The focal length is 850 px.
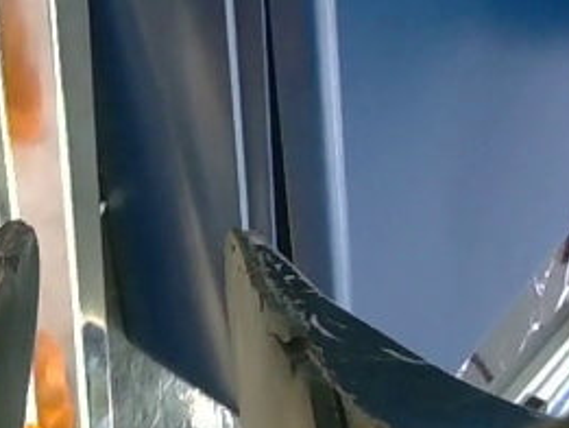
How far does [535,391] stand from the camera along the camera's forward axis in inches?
24.76

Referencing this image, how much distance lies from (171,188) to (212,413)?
5.38 inches

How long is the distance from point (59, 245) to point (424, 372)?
148 mm

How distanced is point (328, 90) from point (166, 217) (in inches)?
2.35

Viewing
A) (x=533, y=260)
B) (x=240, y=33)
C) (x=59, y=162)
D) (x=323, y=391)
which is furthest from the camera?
(x=533, y=260)

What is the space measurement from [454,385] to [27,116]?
14.3 cm

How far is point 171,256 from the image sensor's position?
0.217m

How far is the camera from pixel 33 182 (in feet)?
0.679

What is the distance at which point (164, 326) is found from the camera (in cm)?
23.4

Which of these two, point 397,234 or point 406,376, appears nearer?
point 406,376

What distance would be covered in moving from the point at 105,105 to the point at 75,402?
8.9 cm

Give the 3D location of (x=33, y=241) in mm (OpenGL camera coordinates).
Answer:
(-39, -4, -131)

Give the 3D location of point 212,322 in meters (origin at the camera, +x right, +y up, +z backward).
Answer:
(-0.019, -0.027, -0.217)

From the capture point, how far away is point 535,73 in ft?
0.851

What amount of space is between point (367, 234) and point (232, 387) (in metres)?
0.056

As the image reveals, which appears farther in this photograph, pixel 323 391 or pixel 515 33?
pixel 515 33

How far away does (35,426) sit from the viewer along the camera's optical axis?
23.9cm

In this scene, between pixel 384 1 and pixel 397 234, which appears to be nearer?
pixel 384 1

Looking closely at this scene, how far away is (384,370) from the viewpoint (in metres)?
0.088

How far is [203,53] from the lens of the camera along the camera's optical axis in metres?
0.179

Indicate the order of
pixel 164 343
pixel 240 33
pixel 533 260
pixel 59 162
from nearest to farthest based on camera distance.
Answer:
pixel 240 33 < pixel 59 162 < pixel 164 343 < pixel 533 260

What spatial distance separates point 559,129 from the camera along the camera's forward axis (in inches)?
11.27

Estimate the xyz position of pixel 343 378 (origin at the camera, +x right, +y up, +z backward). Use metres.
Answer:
(0.005, -0.015, -0.084)
